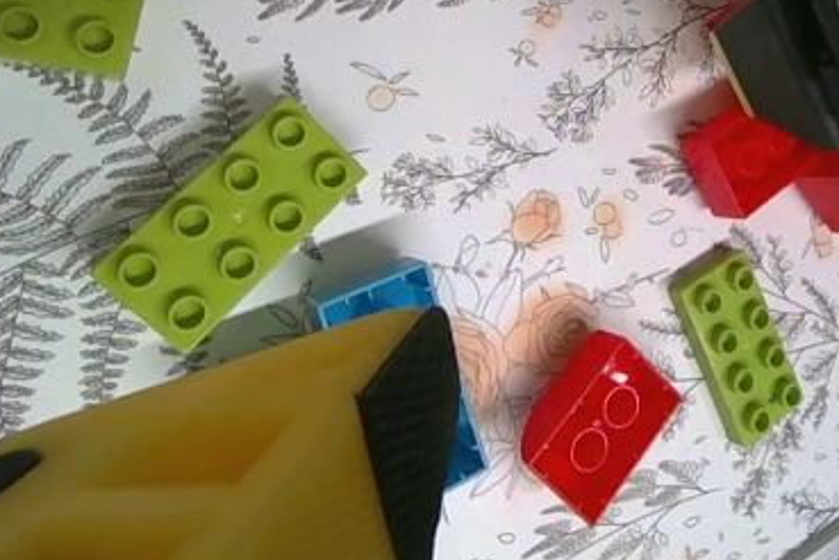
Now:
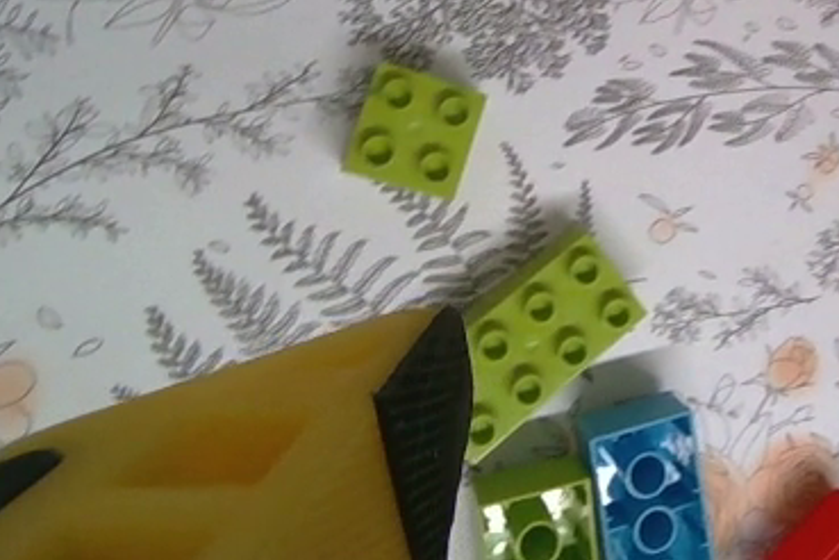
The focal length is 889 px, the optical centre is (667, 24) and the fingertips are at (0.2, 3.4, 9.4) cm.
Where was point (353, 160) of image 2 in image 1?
out of view
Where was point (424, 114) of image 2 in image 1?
out of view
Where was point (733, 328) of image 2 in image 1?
[470, 189]
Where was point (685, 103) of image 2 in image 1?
out of view
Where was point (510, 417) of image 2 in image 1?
[221, 297]
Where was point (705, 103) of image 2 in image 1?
out of view
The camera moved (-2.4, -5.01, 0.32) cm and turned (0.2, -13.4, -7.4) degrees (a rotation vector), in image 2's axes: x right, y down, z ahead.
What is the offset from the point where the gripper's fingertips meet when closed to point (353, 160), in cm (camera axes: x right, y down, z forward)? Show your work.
Match in image 1: out of view, so can't triangulate
Estimated depth ≈ 23.9 cm
Right of the camera = (x - centre x) · depth / focal length = (353 - 667) · 23.9 / 889 = -8.4 cm
Down from the camera = (y - centre y) · depth / focal length = (160 - 24) · 23.9 / 889 = 3.7 cm
From the fingertips = (right, down, depth) - fingertips = (-8.4, 3.7, 23.9) - (0.2, 3.4, 9.4) = (-8.6, 0.3, 14.5) cm
Between the fingers? no
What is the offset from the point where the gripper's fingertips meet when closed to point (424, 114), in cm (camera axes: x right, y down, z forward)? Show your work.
Match in image 1: out of view, so can't triangulate
Estimated depth ≈ 24.6 cm
Right of the camera = (x - centre x) · depth / focal length = (424 - 667) · 24.6 / 889 = -6.7 cm
Down from the camera = (y - centre y) · depth / focal length = (114 - 24) · 24.6 / 889 = 2.5 cm
From the fingertips = (right, down, depth) - fingertips = (-6.7, 2.5, 24.6) - (0.2, 3.4, 9.4) = (-6.9, -0.9, 15.2) cm
Between the fingers? no
